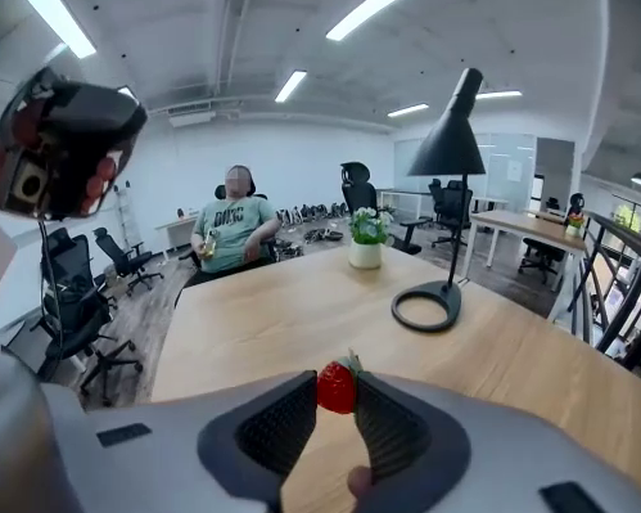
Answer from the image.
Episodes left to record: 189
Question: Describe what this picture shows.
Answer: A gripper holds a strawberry over a wooden table with a lamp and a potted plant, while a person sits across from it in an office with several black chairs.

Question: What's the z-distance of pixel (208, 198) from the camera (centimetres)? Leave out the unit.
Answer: 438.2

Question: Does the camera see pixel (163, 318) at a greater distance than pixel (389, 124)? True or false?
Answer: false

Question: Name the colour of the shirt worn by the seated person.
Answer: Light green

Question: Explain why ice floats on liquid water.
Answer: Ice floats because it is less dense than liquid water.

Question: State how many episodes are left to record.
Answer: 189 episodes

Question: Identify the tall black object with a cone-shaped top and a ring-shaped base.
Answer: A desk lamp

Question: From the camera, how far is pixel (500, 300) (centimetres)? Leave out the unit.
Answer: 36.2

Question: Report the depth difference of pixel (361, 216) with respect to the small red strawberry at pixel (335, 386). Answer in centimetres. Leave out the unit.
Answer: 49.0

